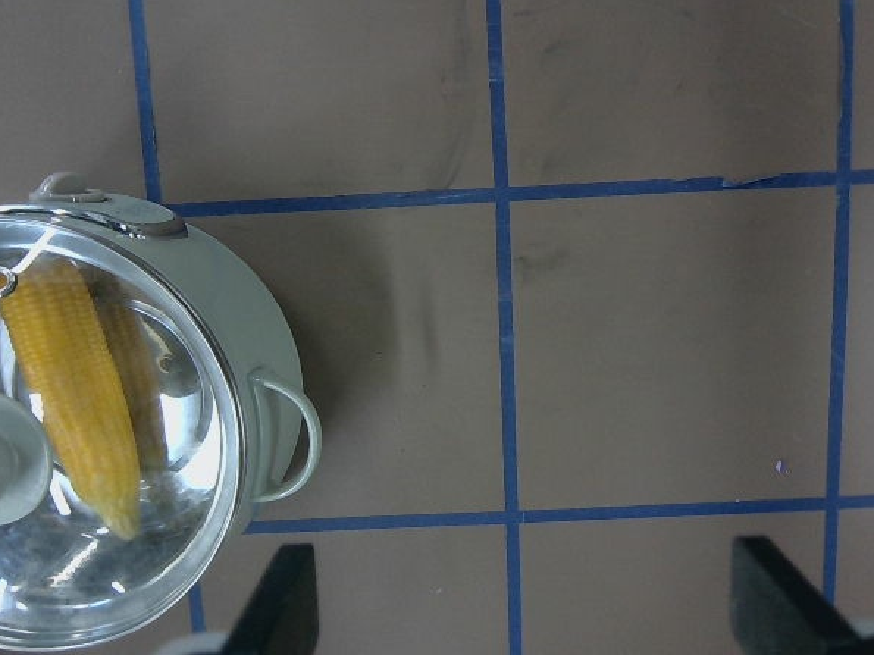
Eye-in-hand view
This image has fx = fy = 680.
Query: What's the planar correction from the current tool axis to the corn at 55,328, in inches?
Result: Go 9.9 inches to the left and 0.9 inches up.
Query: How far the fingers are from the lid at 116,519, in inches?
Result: About 12.9 inches straight-line.
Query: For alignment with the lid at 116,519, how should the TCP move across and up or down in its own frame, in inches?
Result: To center the lid at 116,519 on the tool axis, the gripper moves 8.5 inches to the left and 3.5 inches down.
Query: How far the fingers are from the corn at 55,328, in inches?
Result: About 13.7 inches straight-line.
